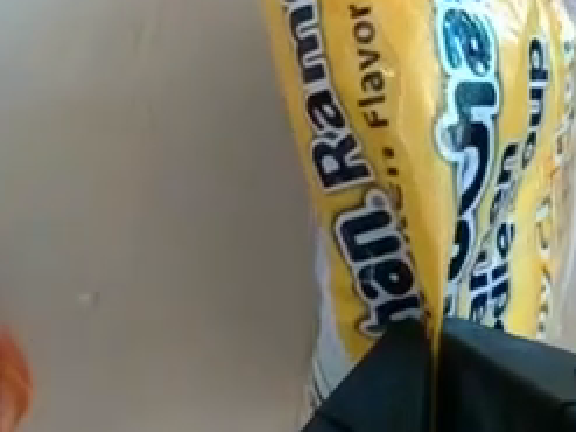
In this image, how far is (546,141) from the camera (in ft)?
0.398

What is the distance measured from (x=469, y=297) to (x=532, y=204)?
2.3 centimetres

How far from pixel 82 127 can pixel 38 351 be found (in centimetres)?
4.3

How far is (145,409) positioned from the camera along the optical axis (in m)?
0.160

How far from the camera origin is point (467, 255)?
0.344ft

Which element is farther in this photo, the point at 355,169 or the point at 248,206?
the point at 248,206

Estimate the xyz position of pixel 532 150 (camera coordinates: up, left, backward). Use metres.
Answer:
(0.010, -0.039, -0.117)

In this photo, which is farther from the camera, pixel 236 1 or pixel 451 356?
pixel 236 1

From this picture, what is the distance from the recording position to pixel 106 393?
155 millimetres

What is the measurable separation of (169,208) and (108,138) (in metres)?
0.019

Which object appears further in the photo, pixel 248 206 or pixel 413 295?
pixel 248 206

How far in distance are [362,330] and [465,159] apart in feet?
0.090

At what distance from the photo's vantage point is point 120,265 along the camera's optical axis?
154 millimetres

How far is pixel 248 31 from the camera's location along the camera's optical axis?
0.164 metres

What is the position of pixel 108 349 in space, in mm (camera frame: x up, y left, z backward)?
(-27, 35, -154)

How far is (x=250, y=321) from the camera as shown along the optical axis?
171 mm

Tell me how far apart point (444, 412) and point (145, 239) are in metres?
0.084

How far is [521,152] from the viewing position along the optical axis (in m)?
0.114

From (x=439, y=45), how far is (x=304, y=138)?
2.2 cm

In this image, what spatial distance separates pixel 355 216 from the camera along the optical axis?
102 millimetres

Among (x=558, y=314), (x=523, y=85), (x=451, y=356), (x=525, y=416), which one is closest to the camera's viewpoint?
(x=525, y=416)

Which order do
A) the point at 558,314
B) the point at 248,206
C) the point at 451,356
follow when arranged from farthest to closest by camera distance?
1. the point at 558,314
2. the point at 248,206
3. the point at 451,356

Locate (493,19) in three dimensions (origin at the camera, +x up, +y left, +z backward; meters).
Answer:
(0.028, -0.030, -0.106)
